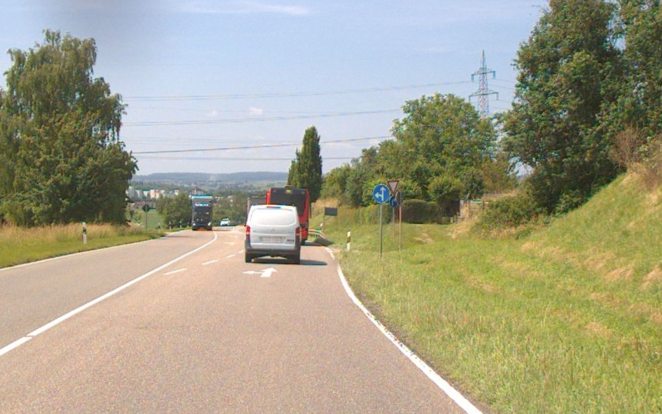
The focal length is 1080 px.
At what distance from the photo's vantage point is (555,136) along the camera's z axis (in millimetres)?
53482

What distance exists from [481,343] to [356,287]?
13.1 meters

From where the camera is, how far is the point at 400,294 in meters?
19.8

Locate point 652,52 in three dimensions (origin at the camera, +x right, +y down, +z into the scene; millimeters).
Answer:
(14938, -6841, 50805)

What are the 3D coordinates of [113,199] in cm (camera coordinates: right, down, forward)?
(-1603, -52, 7948)

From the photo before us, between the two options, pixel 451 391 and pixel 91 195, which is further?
pixel 91 195

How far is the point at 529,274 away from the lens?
24.6 metres

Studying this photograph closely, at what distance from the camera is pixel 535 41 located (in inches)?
2081

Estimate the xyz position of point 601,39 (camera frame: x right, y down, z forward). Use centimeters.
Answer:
(1268, -748, 5137)

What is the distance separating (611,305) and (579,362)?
26.7ft

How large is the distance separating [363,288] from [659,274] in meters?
7.95

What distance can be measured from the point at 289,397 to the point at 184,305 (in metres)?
9.23

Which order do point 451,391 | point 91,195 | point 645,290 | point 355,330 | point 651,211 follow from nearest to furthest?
point 451,391
point 355,330
point 645,290
point 651,211
point 91,195

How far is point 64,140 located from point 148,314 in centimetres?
5875

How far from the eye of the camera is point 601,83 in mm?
50587

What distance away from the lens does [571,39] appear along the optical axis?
5139 centimetres

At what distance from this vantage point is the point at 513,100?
55.0 metres

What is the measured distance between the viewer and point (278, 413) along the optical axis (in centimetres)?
841

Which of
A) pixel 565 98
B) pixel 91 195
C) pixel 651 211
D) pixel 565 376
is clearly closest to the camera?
pixel 565 376

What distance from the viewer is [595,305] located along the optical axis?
18.0 metres

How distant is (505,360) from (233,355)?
3.08 m

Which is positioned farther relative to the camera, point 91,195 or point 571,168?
point 91,195

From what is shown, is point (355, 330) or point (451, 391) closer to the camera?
point (451, 391)
